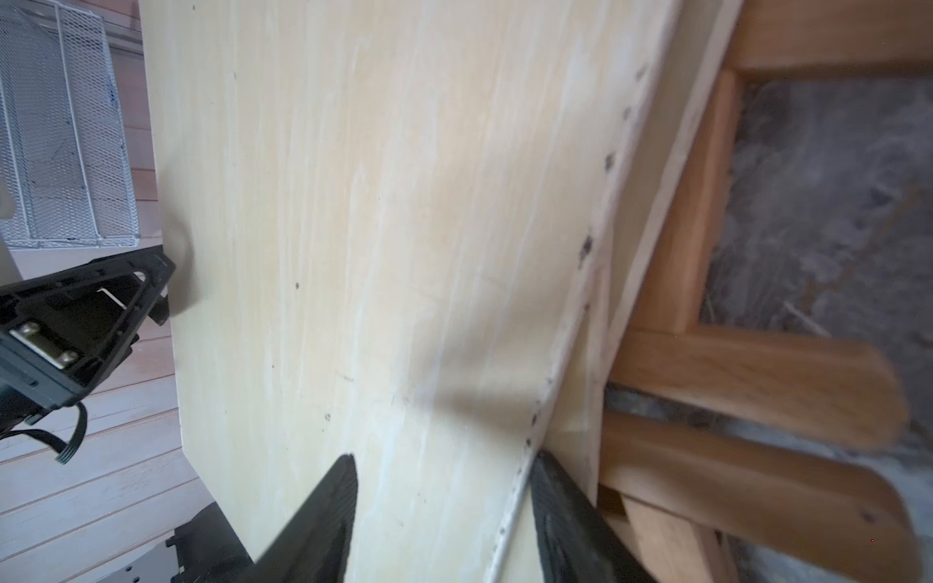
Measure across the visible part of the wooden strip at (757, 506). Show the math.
Real size ≈ 2.3 cm
Opposite edges: (746, 539), (779, 448)
Size in the image = √((779 - 746)² + (539 - 448)²) = 97 px
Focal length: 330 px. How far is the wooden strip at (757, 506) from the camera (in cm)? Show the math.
Depth = focal length · real size / size in the image = 330 · 2.3 / 97 = 7.8 cm
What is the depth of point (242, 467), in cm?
23.5
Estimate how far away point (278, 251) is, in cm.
16.8
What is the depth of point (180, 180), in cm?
22.7
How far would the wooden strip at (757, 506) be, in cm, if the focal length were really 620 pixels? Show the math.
Depth = focal length · real size / size in the image = 620 · 2.3 / 97 = 14.7 cm
